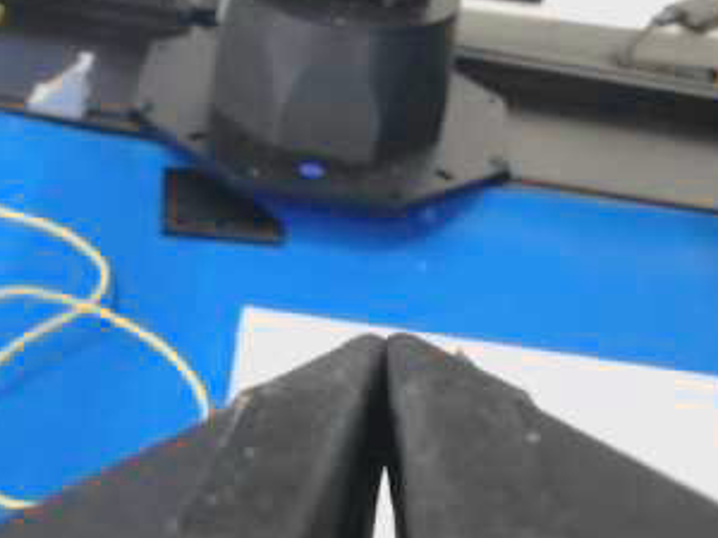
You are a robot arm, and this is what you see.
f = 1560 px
Relative to the camera, the surface at (671,22) sits at a depth of 117 cm.
Between the surface at (22,436) and the surface at (247,290), the one lying at greater depth is the surface at (247,290).
Comparing the surface at (324,20) with the surface at (190,479), the object at greater depth is the surface at (324,20).
